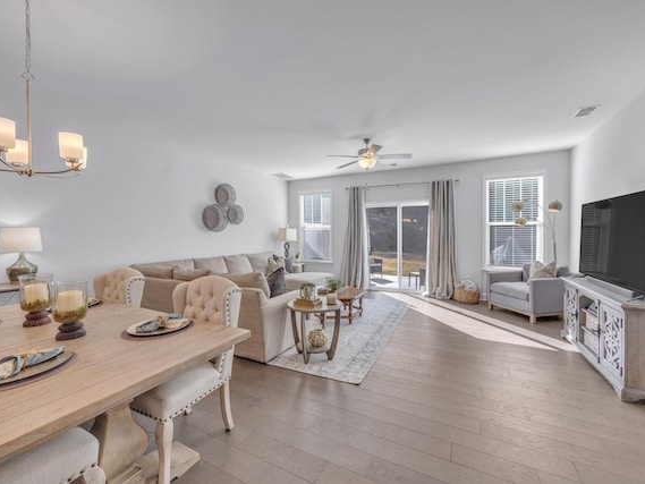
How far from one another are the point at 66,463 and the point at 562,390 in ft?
10.7

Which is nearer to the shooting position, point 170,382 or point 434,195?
point 170,382

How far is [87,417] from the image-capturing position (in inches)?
38.1

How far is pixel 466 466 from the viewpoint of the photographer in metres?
1.64

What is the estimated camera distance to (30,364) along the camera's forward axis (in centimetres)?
118

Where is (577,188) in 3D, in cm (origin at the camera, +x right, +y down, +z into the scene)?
(400, -84, 453)

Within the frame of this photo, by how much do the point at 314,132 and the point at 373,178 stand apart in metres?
2.88

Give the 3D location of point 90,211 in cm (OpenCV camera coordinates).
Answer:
(-292, -39, 362)

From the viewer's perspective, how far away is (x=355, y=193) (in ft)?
21.6

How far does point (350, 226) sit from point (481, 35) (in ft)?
15.5

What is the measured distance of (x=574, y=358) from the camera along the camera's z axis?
117 inches

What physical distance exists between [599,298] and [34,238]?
17.7ft

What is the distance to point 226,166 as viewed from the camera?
557 centimetres

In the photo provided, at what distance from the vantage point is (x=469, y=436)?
1.87 metres

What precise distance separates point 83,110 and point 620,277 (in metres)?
5.63

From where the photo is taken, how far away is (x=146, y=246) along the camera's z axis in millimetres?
4253

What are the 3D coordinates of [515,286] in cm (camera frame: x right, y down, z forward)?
(300, 69, 451)

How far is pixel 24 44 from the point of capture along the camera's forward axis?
2.10 meters

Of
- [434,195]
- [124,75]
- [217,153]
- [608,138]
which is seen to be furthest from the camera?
[434,195]

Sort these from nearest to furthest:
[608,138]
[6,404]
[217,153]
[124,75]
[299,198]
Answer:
[6,404] → [124,75] → [608,138] → [217,153] → [299,198]

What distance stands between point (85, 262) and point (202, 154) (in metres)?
2.43

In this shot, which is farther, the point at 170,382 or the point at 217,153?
the point at 217,153
